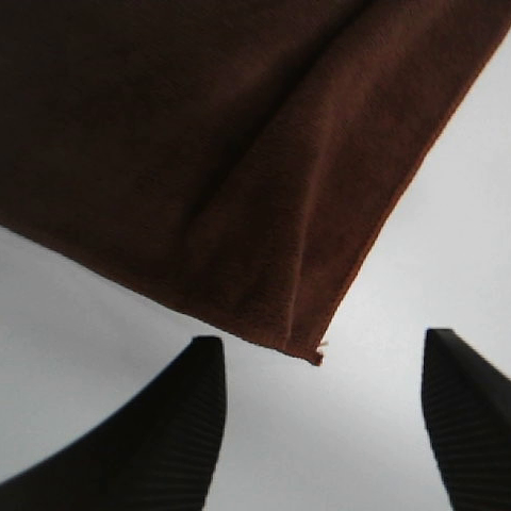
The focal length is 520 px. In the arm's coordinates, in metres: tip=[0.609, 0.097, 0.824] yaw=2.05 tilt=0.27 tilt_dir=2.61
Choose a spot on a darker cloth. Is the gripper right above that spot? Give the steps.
Darker cloth: pixel (217, 153)
Going straight down, the gripper lands at: (270, 279)
Gap right in the image ~ -0.017 m
Gap up in the image ~ 0.043 m
Image right, in the arm's axes = (cos(yaw), sin(yaw)) = (cos(2.05), sin(2.05)) = (-0.461, 0.887)
Image up, in the arm's axes = (-sin(yaw), cos(yaw)) = (-0.887, -0.461)
Move = gap right * image right + gap up * image up = -0.017 * (-0.461, 0.887) + 0.043 * (-0.887, -0.461) = (-0.030, -0.035) m
New position = tip + move = (0.609, 0.097) + (-0.030, -0.035) = (0.579, 0.062) m
Distance to move = sqrt((-0.030)**2 + (-0.035)**2) = 0.046 m
Lined up (within 0.02 m)? 0.046 >= 0.02, so no
